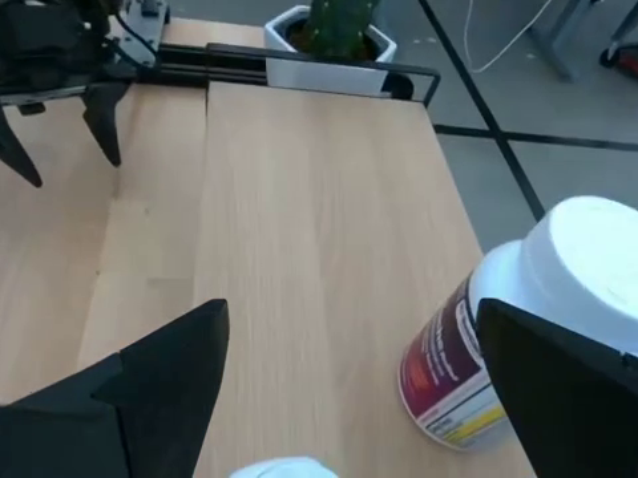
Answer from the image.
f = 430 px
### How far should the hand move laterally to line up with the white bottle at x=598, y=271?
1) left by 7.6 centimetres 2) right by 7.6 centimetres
2) right by 7.6 centimetres

